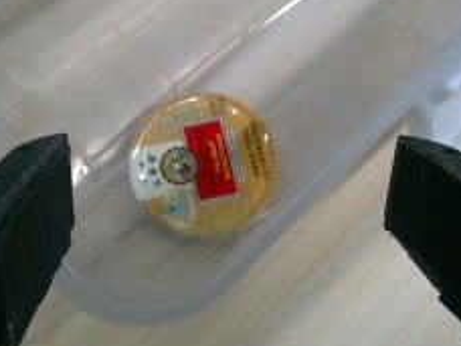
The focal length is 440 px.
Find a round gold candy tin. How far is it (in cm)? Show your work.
Pixel: (203, 154)
Opposite edges: (130, 165), (275, 165)
Apparent span = 275 - 130 = 145 px
True span: about 6.8 cm
Depth = focal length * true span / apparent span = 440 * 6.8 / 145 = 20.6 cm
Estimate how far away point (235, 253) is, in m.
0.220
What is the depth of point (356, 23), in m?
0.259
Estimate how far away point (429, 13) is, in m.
0.261
